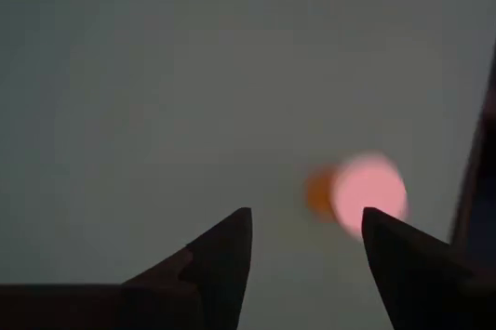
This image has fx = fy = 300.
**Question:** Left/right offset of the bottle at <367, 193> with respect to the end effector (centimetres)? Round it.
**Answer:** 4 cm right.

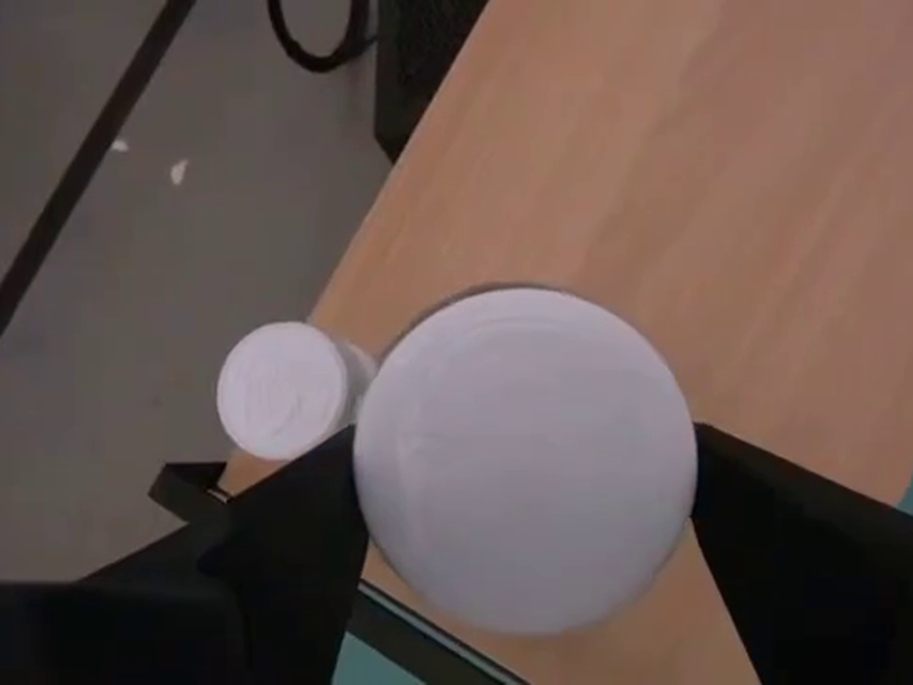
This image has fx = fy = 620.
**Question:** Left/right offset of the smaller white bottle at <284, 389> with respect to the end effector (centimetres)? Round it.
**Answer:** 5 cm left.

